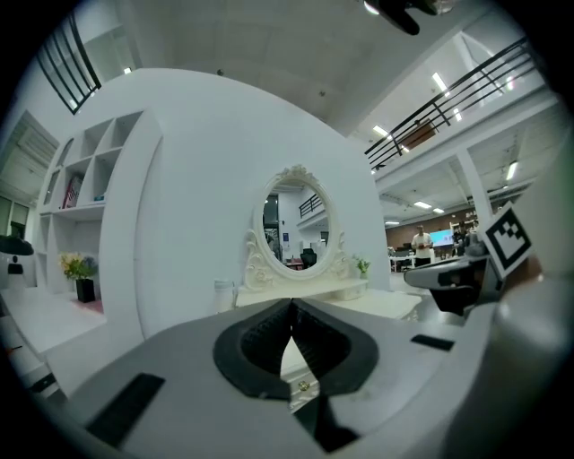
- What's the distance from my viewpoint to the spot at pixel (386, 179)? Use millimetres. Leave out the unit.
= 2760
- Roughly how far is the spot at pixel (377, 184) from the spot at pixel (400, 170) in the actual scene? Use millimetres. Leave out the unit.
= 738
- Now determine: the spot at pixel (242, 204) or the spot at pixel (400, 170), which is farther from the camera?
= spot at pixel (400, 170)
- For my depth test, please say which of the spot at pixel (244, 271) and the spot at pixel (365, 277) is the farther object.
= spot at pixel (365, 277)
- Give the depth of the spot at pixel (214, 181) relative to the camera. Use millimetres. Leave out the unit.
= 719
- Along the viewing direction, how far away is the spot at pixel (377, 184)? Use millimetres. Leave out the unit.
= 3038
